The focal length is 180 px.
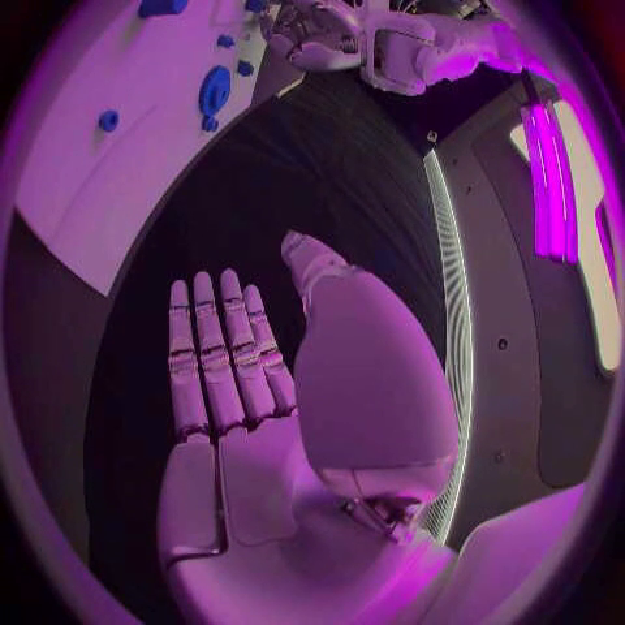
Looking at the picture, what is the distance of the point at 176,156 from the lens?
16.6 cm

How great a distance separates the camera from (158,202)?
177 millimetres

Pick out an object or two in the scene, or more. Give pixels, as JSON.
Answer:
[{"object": "board", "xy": [117, 145]}, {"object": "knob", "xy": [214, 93]}]

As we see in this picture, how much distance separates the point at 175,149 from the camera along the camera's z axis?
15.5 centimetres

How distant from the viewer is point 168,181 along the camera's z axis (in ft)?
0.58

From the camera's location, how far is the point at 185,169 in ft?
0.67

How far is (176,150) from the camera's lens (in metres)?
0.16
